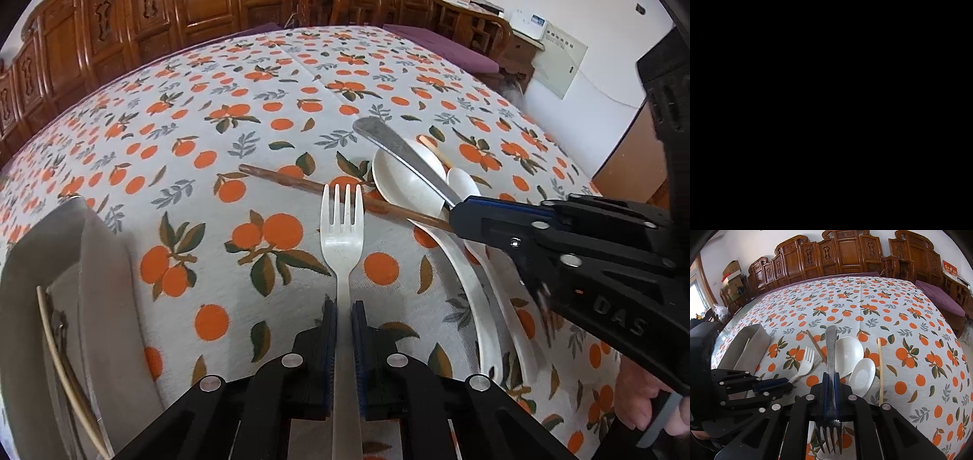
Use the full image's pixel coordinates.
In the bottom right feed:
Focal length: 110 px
Is the surface at (896, 268) nearer the camera than the light chopstick at (881, 368) is? Yes or no? No.
I'd like the distance from the camera to the metal fork at (831, 345). In cm, please. Use a full sentence. The depth at the metal fork at (831, 345) is 14.7 centimeters.
Which is nearer to us in this shot, the surface at (810, 323) or the brown chopstick at (816, 345)? Use a full sentence. Between the surface at (810, 323) and the brown chopstick at (816, 345), the one more in the foreground is the brown chopstick at (816, 345).
How far from the camera would you say the surface at (786, 317) is? In cm, please. Tell me briefly. The depth of the surface at (786, 317) is 32.6 centimeters.
How far does the camera sit from the surface at (845, 435)? In cm, please. Use a full sentence. Seen from the camera, the surface at (845, 435) lies at a depth of 10.7 centimeters.
